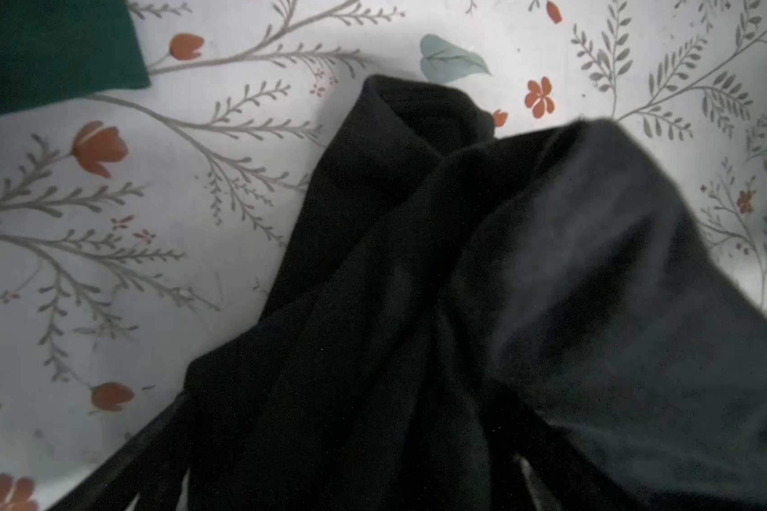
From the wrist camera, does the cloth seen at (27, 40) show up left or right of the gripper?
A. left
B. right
A. left
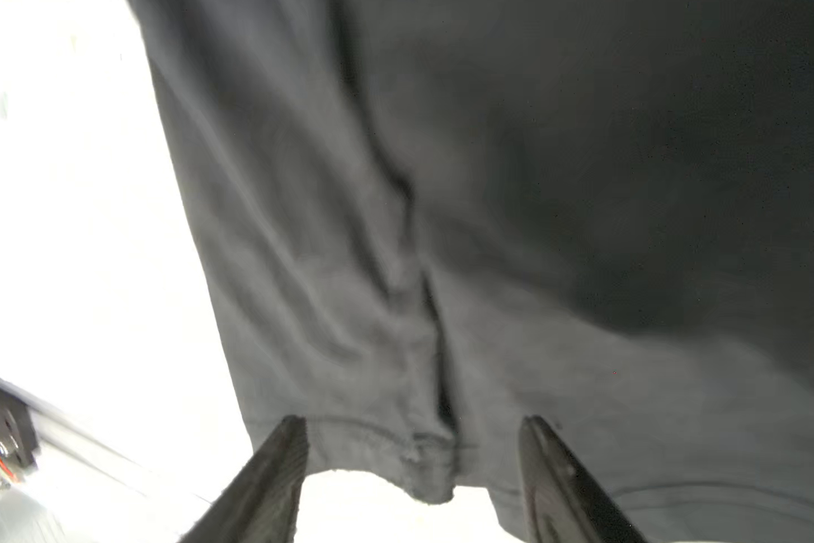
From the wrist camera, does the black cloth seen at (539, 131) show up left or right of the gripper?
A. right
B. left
A. right
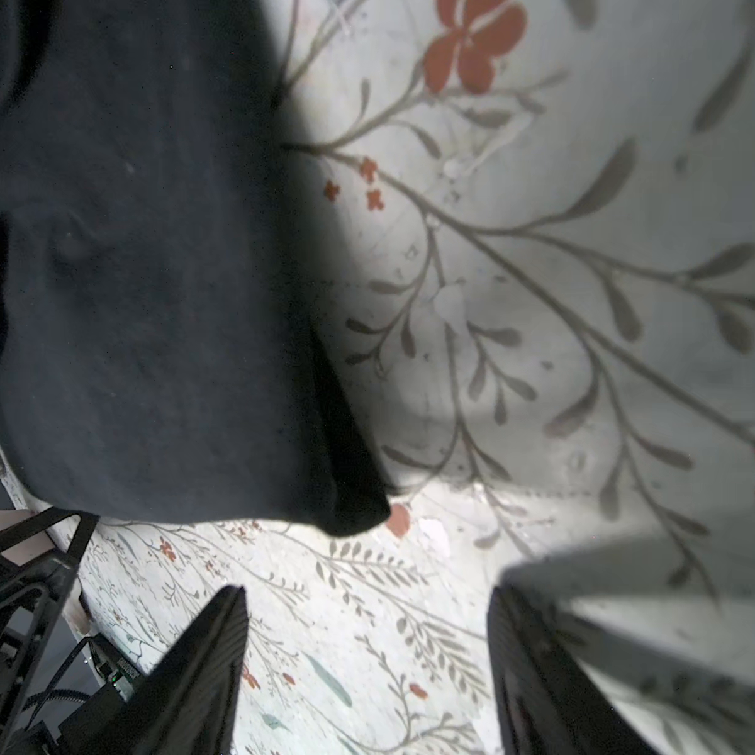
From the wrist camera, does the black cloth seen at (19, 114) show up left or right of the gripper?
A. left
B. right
A. left
